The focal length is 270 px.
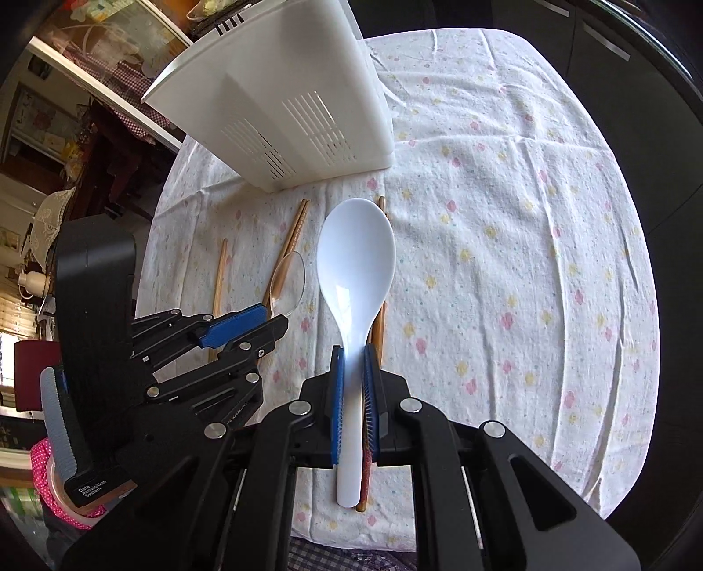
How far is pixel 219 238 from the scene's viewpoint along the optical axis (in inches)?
10.27

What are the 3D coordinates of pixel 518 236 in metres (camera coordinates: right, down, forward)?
(0.120, -0.037, 0.162)

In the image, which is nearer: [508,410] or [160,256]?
[508,410]

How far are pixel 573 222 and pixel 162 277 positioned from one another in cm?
43.6

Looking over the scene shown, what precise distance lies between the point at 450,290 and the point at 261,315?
138mm

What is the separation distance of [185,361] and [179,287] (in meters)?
0.09

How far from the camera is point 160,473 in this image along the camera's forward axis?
1.74 inches

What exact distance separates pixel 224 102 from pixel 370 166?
12.5cm

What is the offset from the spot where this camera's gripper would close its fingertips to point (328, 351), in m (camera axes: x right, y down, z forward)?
(-0.016, 0.008, 0.062)

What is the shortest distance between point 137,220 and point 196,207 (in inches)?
92.03

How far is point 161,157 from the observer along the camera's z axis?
5.297 ft

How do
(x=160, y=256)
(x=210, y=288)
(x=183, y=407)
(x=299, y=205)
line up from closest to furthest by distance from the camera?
1. (x=183, y=407)
2. (x=299, y=205)
3. (x=210, y=288)
4. (x=160, y=256)

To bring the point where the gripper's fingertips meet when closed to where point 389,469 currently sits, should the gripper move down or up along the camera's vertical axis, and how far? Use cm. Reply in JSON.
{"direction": "down", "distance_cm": 8.8}

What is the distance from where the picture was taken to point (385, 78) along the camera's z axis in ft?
0.78

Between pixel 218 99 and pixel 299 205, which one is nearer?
pixel 218 99

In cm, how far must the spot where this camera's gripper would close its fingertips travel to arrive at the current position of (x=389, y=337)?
5.7

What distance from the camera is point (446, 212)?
0.18 metres

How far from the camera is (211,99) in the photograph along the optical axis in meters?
0.12

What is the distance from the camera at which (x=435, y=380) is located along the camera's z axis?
163 millimetres

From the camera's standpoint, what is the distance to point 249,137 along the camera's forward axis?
6.50 inches

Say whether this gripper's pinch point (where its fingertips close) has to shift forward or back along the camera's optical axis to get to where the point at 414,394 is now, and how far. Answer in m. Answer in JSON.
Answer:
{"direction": "forward", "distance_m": 0.037}

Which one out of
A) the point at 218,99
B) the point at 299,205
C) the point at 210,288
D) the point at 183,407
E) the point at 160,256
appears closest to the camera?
the point at 183,407

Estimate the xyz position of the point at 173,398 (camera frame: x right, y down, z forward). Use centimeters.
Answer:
(-8.5, 5.2, 10.3)

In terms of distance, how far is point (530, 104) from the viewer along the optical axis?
0.567 ft

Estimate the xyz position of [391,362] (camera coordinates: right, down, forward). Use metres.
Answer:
(0.028, 0.049, 0.176)

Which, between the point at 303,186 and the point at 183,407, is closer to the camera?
the point at 183,407

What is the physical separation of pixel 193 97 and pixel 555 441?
0.33 metres
